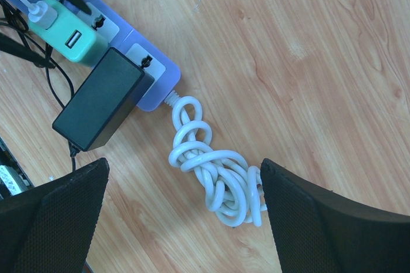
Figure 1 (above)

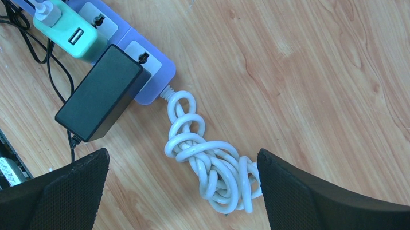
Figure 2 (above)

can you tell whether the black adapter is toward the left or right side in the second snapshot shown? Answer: left
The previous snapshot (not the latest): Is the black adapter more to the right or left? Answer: left
